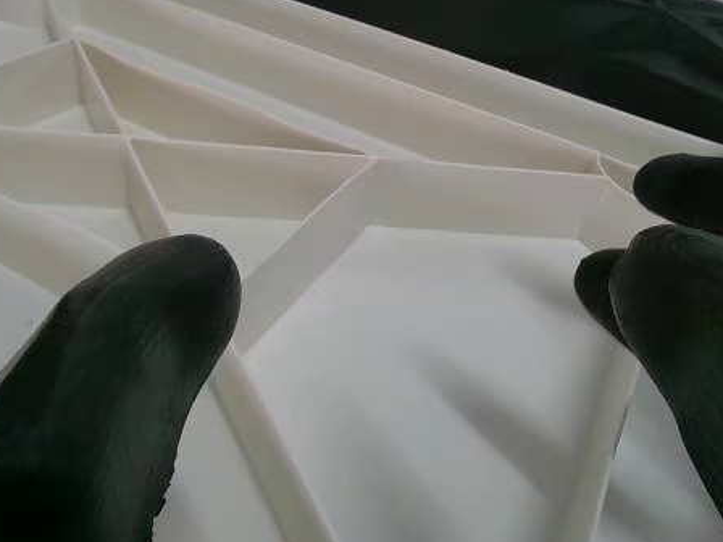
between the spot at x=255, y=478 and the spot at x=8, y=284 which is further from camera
spot at x=8, y=284
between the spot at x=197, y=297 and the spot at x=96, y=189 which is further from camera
spot at x=96, y=189
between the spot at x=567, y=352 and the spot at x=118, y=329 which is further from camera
spot at x=567, y=352
